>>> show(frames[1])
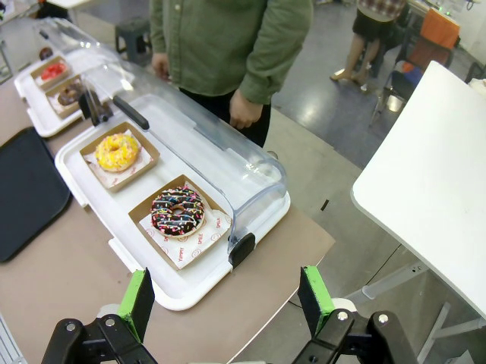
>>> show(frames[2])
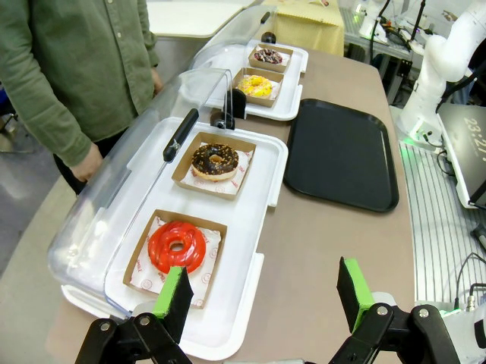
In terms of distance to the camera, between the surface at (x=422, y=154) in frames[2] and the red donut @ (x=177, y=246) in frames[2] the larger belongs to the surface at (x=422, y=154) in frames[2].
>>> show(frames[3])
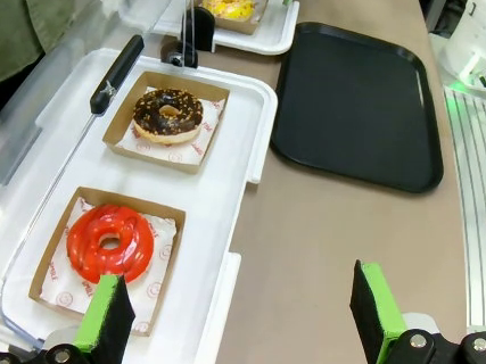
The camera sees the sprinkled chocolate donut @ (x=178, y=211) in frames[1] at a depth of 0.46 m.
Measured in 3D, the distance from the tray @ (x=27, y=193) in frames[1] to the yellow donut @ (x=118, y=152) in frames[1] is 0.25 m.
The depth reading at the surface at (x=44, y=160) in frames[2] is 1.72 m.
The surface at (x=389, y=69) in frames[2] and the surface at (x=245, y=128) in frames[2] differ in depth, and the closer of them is the surface at (x=245, y=128) in frames[2].
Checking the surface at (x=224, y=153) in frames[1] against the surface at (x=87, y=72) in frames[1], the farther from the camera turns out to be the surface at (x=87, y=72) in frames[1].
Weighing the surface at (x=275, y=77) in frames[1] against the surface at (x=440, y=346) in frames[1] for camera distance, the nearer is the surface at (x=275, y=77) in frames[1].
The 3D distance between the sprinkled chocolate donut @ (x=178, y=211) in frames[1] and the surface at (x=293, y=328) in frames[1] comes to 1.01 m.
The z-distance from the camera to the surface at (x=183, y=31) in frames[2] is 1.08 m.
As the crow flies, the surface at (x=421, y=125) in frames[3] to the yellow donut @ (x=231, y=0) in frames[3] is 0.40 m.
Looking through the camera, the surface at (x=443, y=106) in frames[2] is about 0.88 m away.
